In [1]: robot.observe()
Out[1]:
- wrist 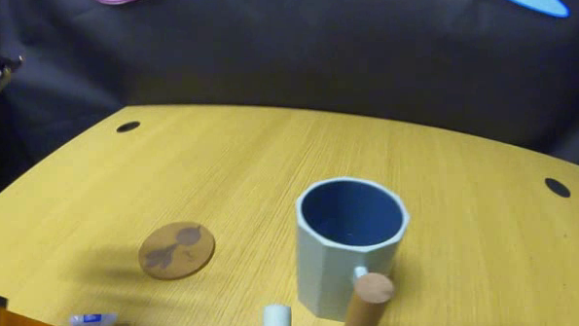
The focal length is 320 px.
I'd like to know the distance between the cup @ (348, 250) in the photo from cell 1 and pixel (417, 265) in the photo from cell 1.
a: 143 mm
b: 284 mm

a: 143 mm

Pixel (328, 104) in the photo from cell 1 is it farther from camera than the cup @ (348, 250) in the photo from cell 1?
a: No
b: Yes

b: Yes

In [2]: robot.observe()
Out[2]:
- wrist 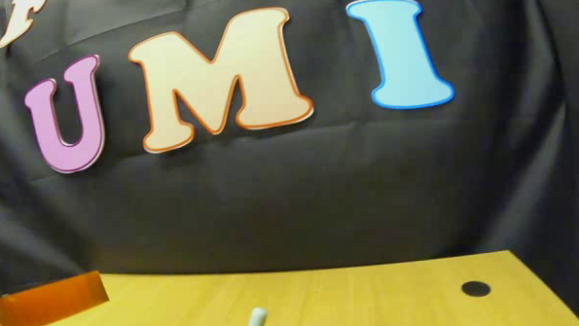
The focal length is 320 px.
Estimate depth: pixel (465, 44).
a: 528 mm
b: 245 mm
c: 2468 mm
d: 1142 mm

a: 528 mm

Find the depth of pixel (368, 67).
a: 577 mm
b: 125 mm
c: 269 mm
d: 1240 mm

a: 577 mm

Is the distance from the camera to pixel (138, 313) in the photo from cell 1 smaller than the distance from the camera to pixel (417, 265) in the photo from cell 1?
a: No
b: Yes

b: Yes

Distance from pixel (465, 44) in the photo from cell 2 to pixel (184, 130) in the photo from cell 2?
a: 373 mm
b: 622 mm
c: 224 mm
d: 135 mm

b: 622 mm

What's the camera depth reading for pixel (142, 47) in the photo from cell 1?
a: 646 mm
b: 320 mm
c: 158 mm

a: 646 mm

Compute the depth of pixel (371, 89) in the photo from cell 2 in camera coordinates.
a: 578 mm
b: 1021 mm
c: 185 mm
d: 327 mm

a: 578 mm

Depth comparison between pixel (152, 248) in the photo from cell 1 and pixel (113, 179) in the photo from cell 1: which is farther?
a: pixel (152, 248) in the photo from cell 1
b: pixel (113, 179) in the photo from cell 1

b: pixel (113, 179) in the photo from cell 1

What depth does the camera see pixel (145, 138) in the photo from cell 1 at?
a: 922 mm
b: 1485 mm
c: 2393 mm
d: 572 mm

d: 572 mm

